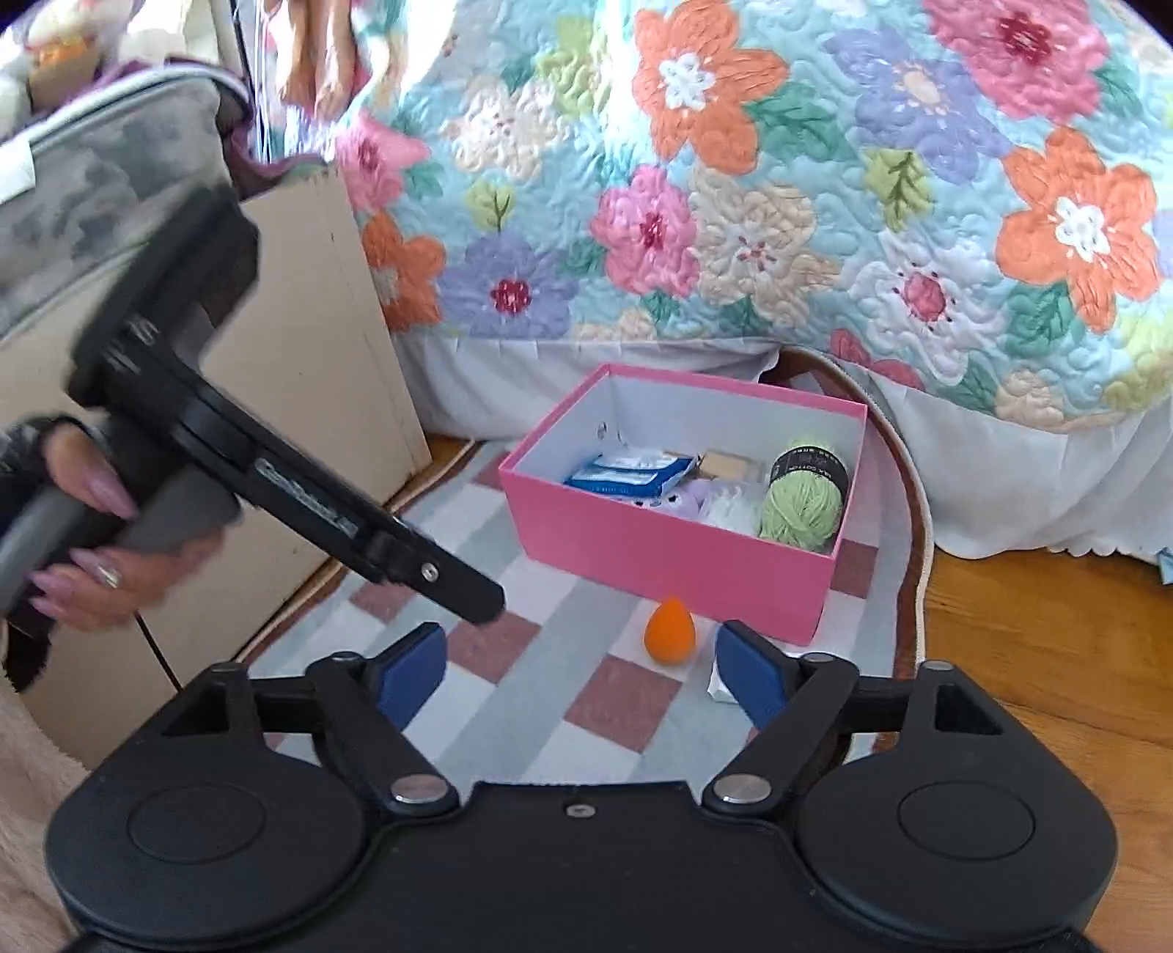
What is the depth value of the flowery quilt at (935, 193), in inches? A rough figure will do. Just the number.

11

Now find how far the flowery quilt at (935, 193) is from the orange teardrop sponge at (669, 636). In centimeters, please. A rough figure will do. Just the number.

38

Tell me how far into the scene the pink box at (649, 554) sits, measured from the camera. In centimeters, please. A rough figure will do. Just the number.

42

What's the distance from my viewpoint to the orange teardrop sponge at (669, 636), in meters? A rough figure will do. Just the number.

0.39

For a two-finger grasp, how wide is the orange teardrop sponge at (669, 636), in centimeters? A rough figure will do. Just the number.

4

